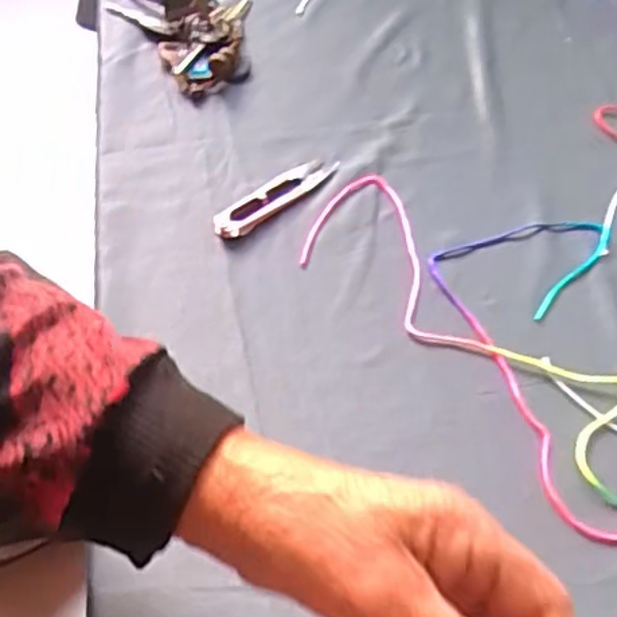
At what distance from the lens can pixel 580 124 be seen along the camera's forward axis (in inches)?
23.36

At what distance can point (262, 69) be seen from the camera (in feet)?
1.98

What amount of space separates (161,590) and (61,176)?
54.89 inches

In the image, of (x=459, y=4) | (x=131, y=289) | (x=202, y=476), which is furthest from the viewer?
(x=459, y=4)

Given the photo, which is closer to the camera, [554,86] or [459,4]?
[554,86]

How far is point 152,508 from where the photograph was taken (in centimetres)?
29.8

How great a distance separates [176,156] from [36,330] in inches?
10.24

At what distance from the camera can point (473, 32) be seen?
2.134 feet

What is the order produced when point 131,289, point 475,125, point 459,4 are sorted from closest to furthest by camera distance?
point 131,289, point 475,125, point 459,4

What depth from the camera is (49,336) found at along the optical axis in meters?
0.30

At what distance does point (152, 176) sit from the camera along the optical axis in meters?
0.52

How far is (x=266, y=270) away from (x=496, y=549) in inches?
10.42

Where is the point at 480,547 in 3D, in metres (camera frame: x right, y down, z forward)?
(0.056, 0.079, 0.258)

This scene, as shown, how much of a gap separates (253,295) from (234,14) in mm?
288

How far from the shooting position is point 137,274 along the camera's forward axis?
1.542 ft

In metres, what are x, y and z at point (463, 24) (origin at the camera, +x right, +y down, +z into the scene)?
(0.133, -0.247, 0.657)

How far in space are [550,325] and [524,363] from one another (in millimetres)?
38

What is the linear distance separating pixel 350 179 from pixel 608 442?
0.24m

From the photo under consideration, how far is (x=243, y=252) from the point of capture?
19.38 inches

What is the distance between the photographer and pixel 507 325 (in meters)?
0.48

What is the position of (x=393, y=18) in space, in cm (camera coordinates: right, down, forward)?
(7.2, -25.3, 65.2)

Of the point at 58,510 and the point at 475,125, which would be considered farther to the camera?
the point at 475,125

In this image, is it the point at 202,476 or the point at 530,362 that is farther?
the point at 530,362
